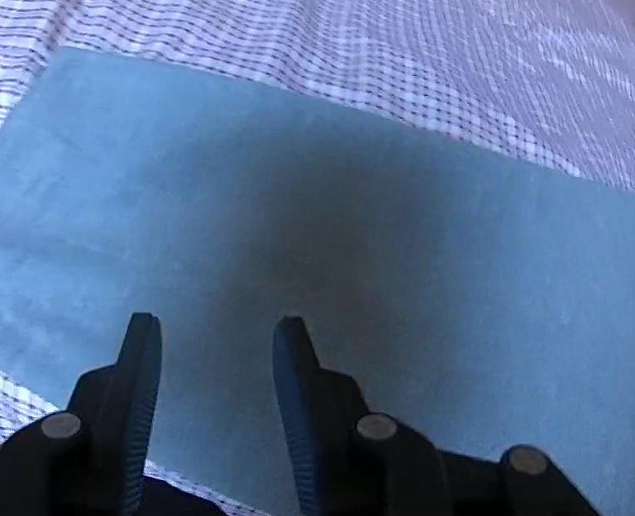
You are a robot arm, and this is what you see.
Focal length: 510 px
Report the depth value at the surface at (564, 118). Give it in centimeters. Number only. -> 30.5
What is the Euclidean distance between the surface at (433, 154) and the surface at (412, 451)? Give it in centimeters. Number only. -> 16.7
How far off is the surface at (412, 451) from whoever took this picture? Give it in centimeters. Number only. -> 7.8
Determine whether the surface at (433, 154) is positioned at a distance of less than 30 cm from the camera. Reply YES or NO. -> YES
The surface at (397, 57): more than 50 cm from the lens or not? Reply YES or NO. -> NO
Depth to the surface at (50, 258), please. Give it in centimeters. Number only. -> 16.8
